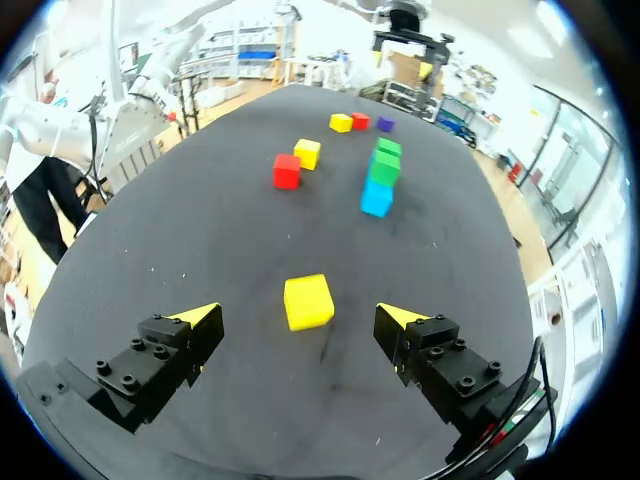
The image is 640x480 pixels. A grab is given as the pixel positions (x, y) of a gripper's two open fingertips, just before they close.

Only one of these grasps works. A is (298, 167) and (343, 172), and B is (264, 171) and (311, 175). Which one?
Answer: B

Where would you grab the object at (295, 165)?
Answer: [[268, 173], [307, 179]]

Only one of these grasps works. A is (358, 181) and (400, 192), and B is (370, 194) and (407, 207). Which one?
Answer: A

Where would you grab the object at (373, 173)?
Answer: [[358, 177], [399, 190]]

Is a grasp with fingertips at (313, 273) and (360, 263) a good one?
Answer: No

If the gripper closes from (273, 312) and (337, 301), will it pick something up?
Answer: Yes

